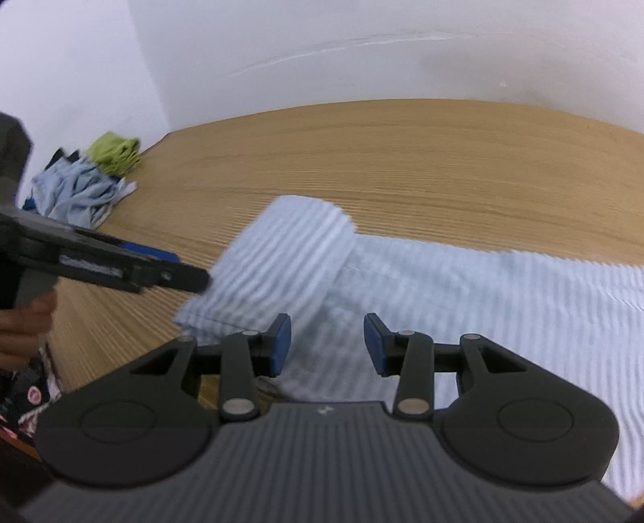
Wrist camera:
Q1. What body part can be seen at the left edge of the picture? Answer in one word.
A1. Hand

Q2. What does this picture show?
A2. A gripper faces a partly folded striped cloth on a wooden table, while another gripper reaches in from the left beside a hand.

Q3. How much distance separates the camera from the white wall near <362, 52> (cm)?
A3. 56.9 cm

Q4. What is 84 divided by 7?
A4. 84 divided by 7 is 12.

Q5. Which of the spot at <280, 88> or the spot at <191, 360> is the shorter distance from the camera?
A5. the spot at <191, 360>

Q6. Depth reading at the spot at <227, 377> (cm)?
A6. 7.2 cm

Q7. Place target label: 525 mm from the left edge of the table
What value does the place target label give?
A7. The label gives 525 mm.

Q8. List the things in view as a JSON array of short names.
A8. ["striped cloth", "wooden table", "gripper in the foreground", "second gripper", "hand", "pile of crumpled fabric", "white wall"]

